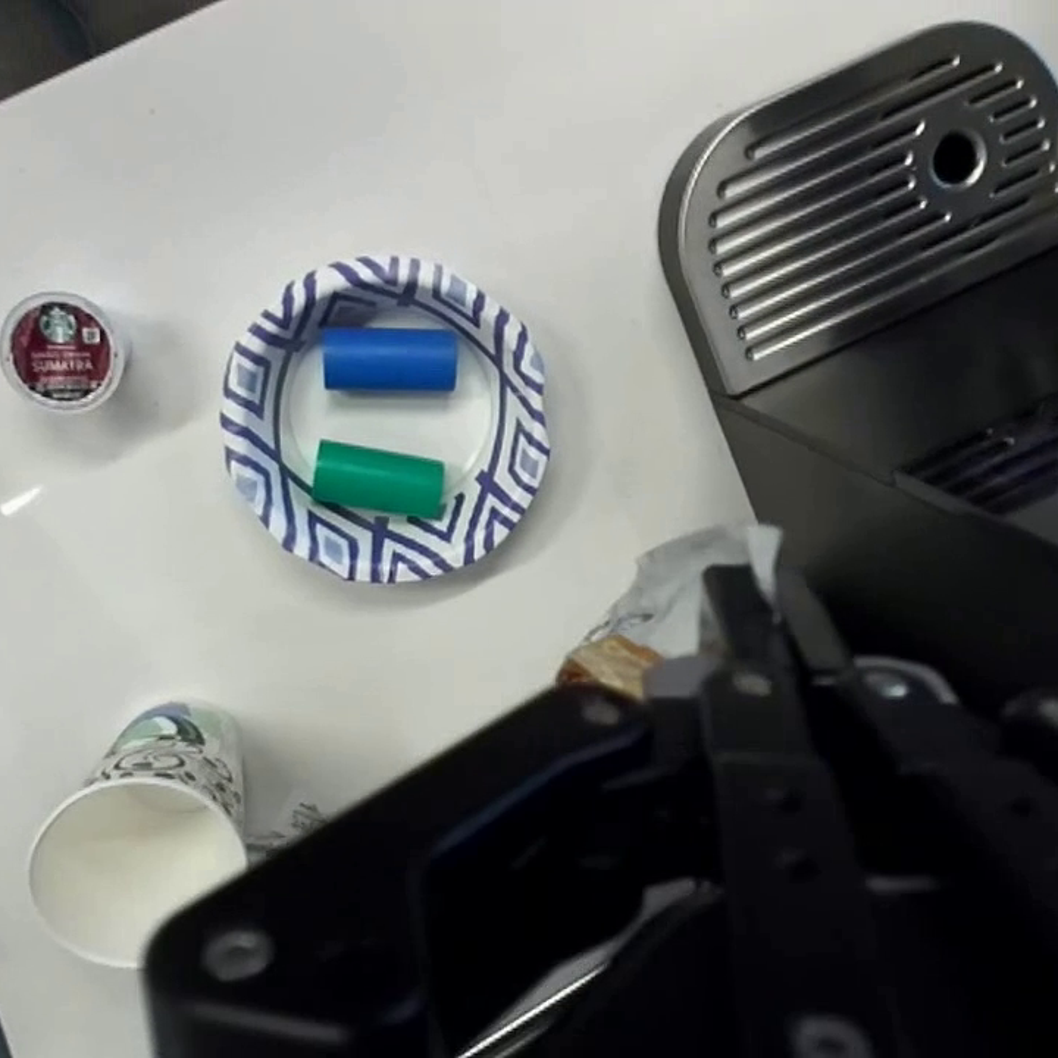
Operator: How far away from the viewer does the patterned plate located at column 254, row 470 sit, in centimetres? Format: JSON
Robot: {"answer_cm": 49.1}
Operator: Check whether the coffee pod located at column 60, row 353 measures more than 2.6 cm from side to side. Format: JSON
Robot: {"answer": true}
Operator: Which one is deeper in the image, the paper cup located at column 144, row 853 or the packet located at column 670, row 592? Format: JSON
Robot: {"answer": "paper cup"}
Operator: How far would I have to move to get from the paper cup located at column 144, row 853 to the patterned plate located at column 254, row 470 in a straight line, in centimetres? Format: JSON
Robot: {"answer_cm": 19.3}
